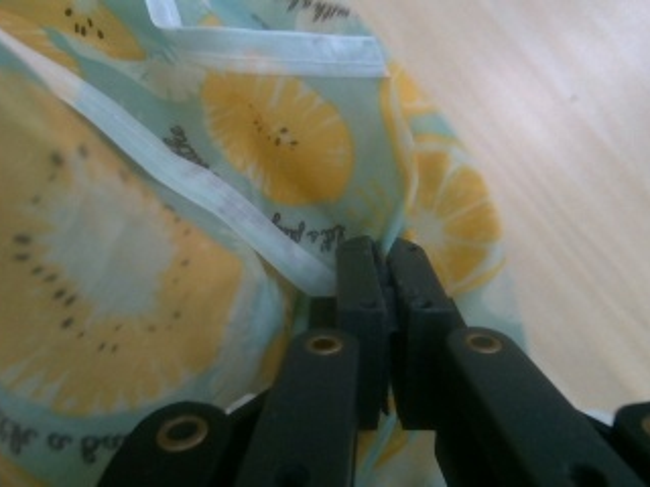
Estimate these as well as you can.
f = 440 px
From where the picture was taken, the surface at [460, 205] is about 156 mm away.
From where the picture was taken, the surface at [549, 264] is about 177 mm away.
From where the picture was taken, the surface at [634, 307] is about 181 mm away.
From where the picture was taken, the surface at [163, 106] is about 135 mm away.
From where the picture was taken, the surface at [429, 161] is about 158 mm away.
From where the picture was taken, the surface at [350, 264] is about 102 mm away.
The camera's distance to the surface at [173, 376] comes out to 88 mm.
